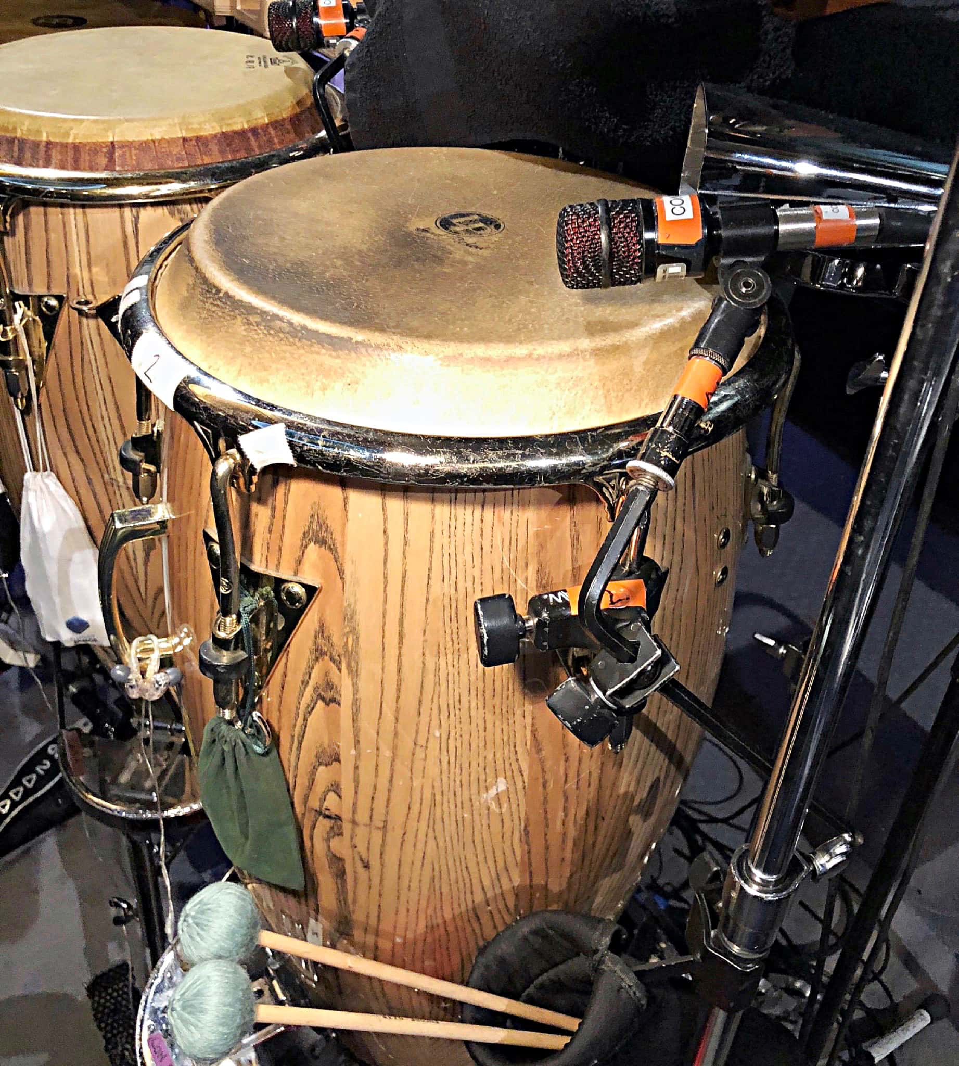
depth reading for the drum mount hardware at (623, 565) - 735 millimeters
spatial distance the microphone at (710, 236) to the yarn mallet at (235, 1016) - 464 millimeters
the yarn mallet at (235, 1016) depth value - 801 millimeters
